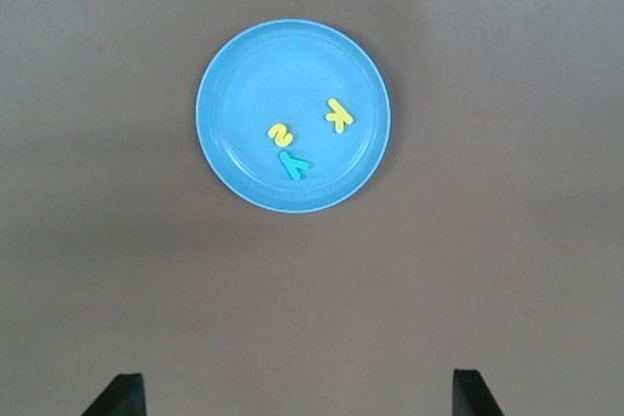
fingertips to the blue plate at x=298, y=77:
410mm
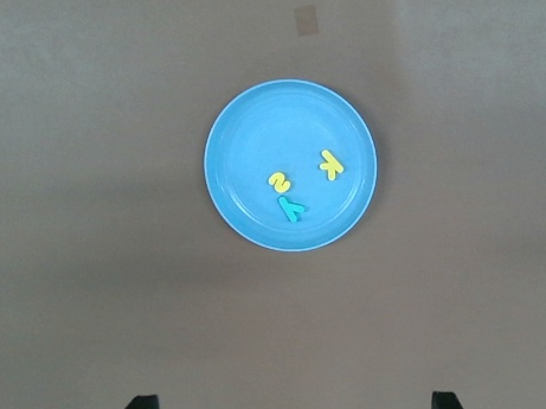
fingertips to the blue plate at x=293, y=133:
409mm
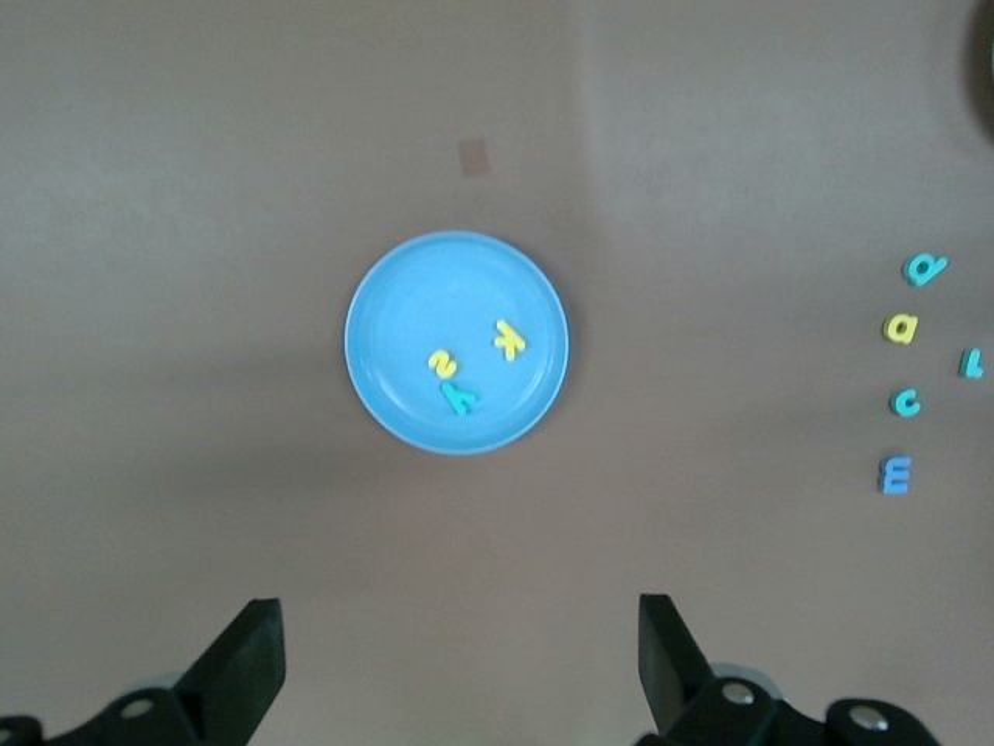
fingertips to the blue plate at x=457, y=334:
399mm
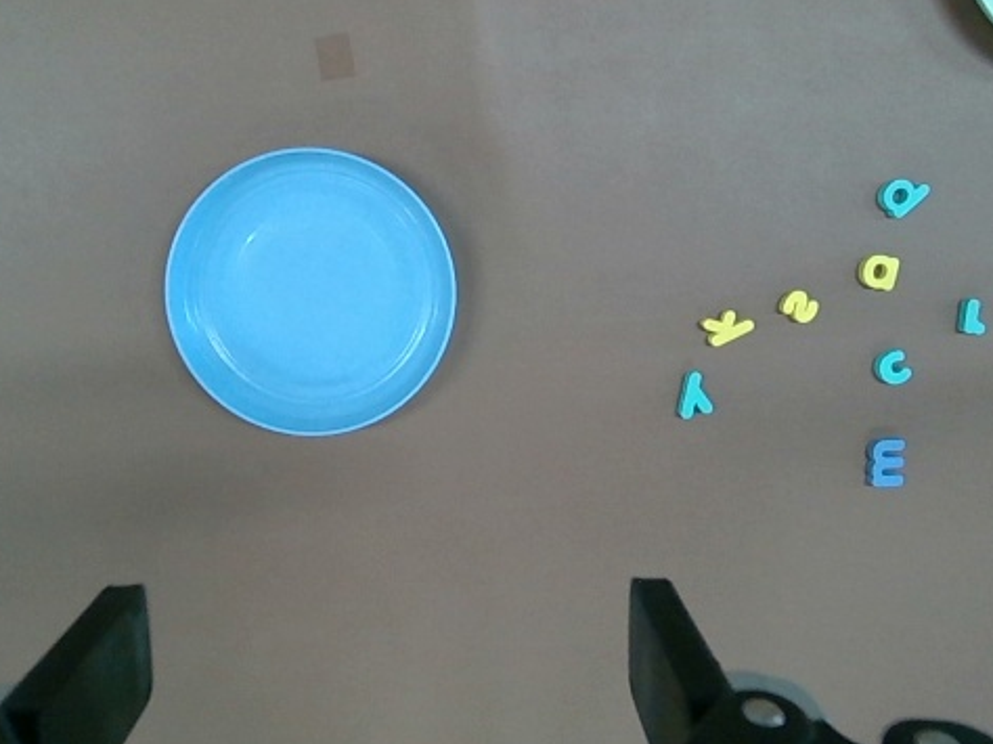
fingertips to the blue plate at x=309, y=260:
422mm
